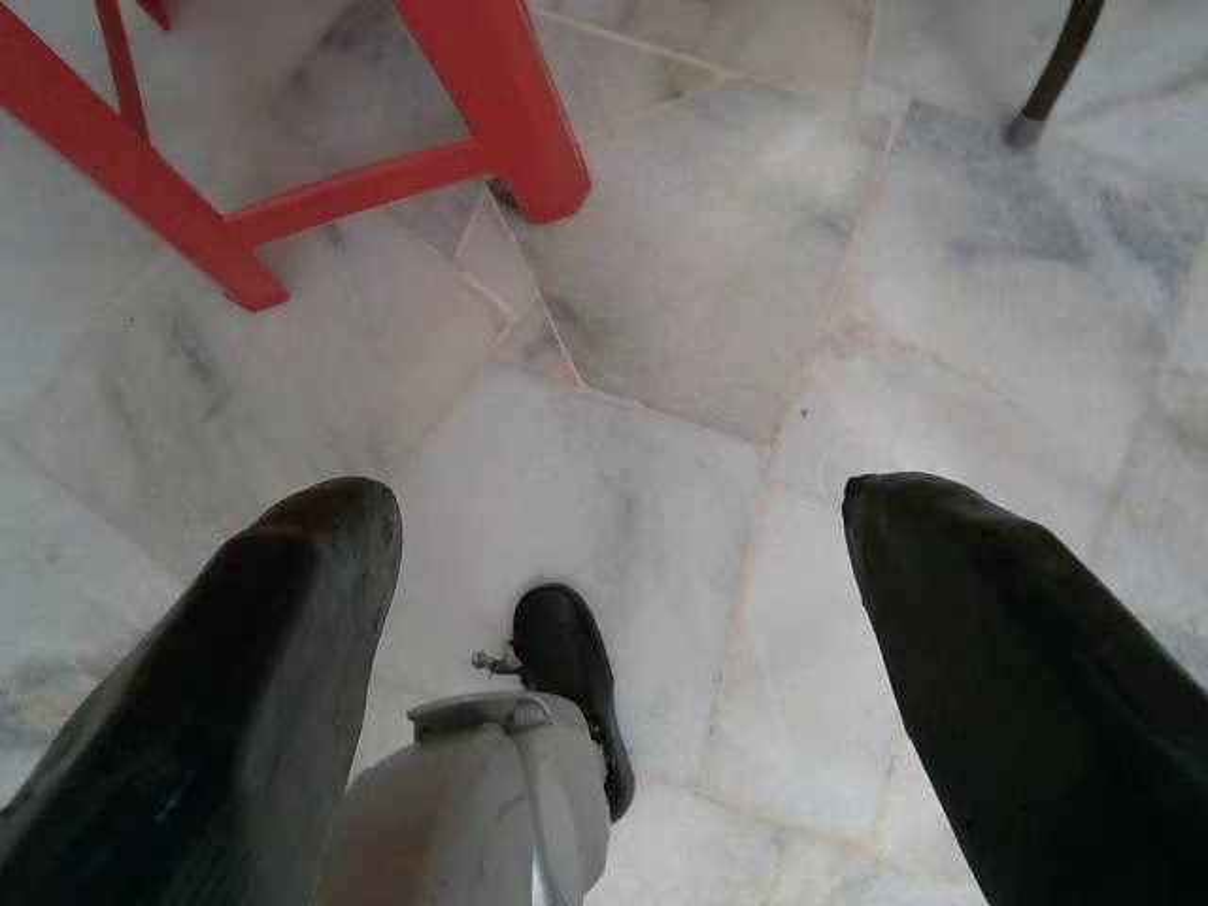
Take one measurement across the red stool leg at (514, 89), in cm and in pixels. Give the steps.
Physical span: about 6.7 cm
Edge pixels: (465, 118), (547, 70)
Span in the image = sqrt((547 - 465)^2 + (118 - 70)^2) = 95 px
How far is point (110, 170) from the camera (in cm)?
46.4
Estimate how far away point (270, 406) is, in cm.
67.3
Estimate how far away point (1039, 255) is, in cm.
64.5
